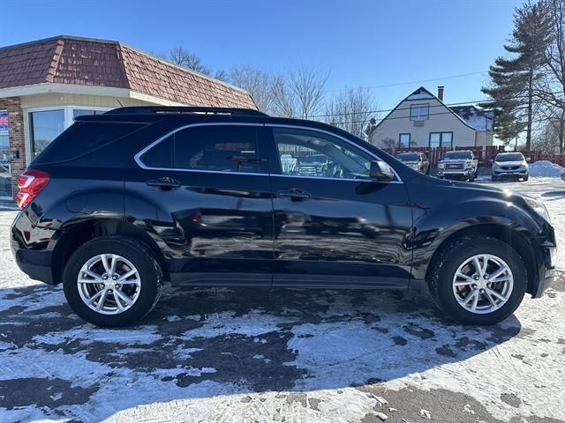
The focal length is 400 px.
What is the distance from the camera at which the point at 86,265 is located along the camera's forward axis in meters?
3.42

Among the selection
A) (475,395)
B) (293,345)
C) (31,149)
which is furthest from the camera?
(31,149)

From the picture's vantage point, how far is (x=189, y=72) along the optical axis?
44.0 ft

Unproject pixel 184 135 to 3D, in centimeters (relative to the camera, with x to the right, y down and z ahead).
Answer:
(-87, -68, 354)

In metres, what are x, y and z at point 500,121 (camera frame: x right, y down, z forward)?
(21.41, -8.86, 38.91)

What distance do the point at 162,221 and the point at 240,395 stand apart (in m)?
1.58

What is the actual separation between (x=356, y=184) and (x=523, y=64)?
39.5 m

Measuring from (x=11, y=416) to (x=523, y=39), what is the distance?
41.8m

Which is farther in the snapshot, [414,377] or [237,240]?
[237,240]

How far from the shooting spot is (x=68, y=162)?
137 inches

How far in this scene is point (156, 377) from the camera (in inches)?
107

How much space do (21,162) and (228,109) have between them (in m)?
10.2

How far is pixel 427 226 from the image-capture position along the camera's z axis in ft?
11.2

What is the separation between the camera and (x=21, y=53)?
35.0 feet

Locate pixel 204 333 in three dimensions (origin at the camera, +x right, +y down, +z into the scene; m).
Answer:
(-0.67, 1.04, 3.39)

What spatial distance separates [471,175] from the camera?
22953mm

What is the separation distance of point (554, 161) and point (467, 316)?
3294cm

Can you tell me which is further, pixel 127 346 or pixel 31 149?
pixel 31 149

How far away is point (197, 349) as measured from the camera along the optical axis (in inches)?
122

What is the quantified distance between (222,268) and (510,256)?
98.8 inches

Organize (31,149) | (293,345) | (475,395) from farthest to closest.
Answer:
(31,149) → (293,345) → (475,395)

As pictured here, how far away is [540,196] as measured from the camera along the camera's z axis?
47.1ft

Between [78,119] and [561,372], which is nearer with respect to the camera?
[561,372]
